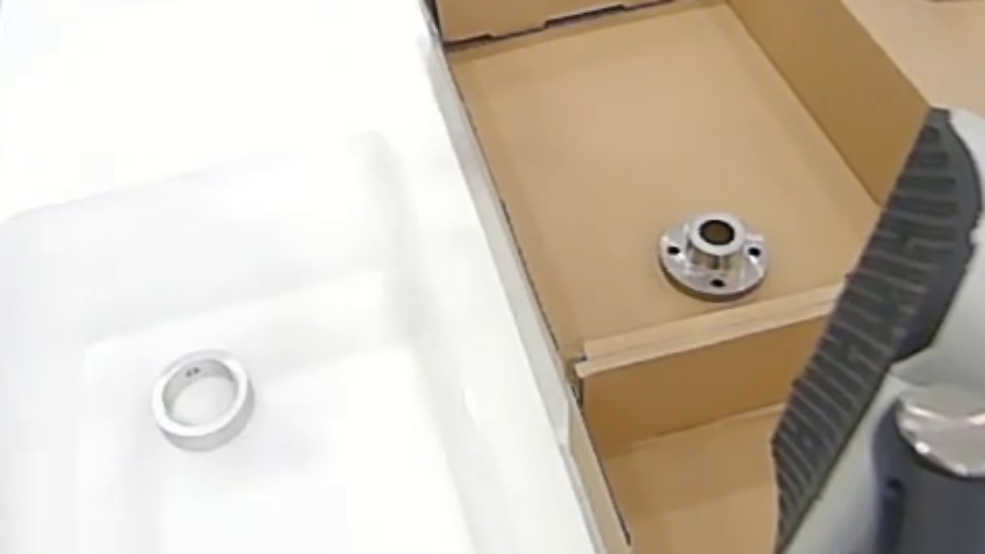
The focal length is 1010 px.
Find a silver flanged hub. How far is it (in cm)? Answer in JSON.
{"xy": [714, 258], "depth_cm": 52.0}
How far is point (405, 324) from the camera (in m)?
0.526
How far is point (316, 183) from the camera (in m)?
0.603
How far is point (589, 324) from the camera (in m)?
0.513
